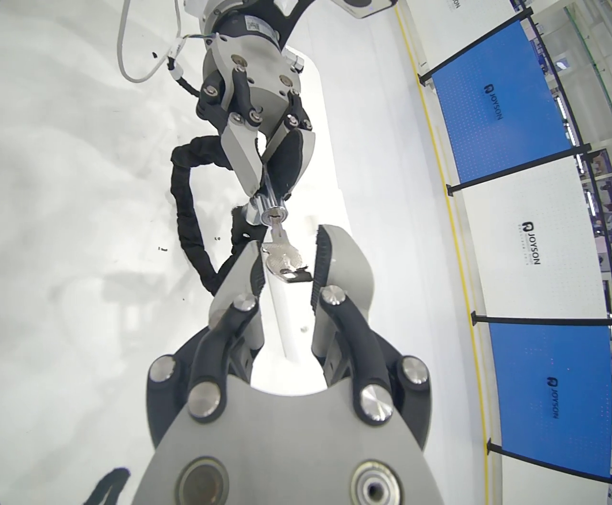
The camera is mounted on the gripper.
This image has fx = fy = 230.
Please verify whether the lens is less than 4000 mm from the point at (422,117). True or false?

True

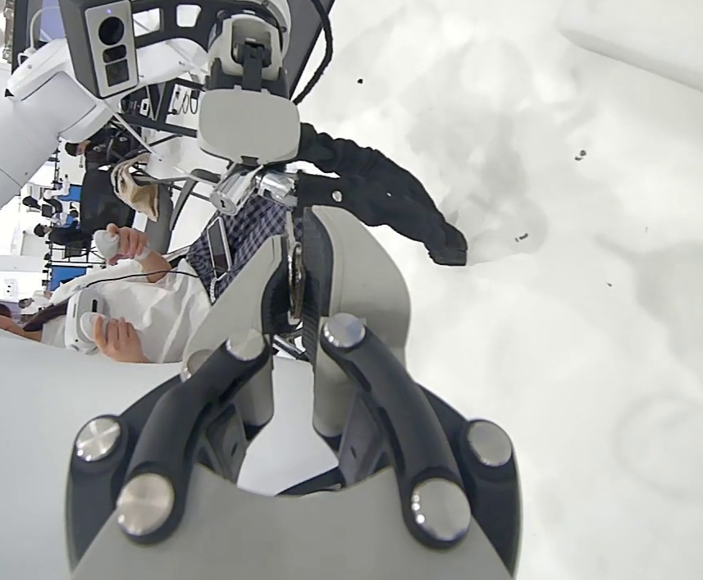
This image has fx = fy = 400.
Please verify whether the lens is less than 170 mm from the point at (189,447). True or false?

True

